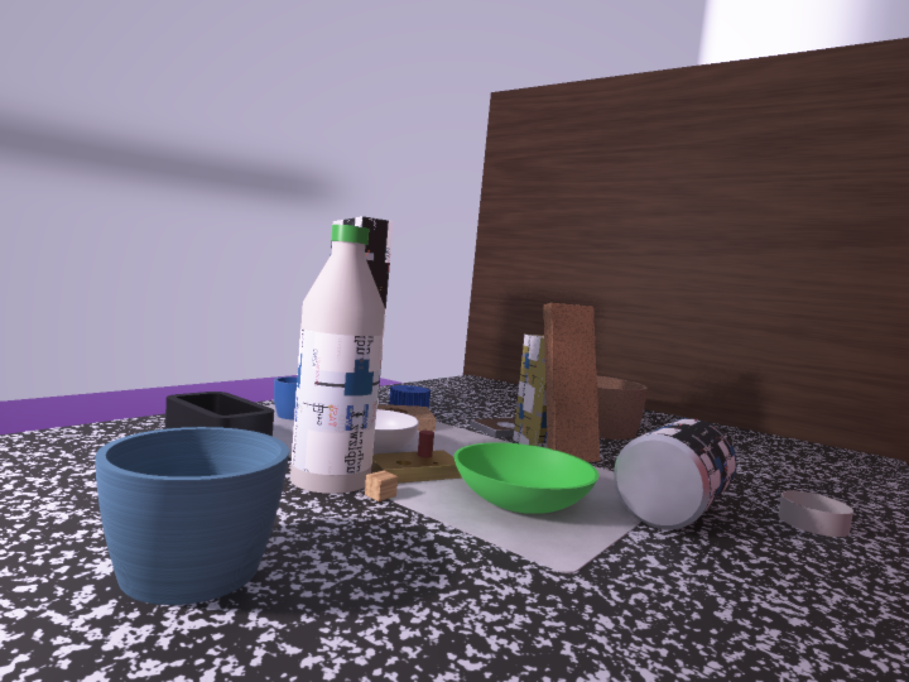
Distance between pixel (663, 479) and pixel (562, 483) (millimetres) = 91
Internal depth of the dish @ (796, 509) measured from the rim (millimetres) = 18
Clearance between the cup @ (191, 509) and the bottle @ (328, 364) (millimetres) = 87
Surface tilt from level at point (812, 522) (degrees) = 90
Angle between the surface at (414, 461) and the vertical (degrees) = 87
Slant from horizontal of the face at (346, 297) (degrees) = 64
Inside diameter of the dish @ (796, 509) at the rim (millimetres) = 51
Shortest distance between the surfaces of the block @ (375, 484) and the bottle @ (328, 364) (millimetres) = 12
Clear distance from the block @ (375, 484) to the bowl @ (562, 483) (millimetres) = 48
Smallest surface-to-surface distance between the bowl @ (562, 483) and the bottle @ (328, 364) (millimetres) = 69
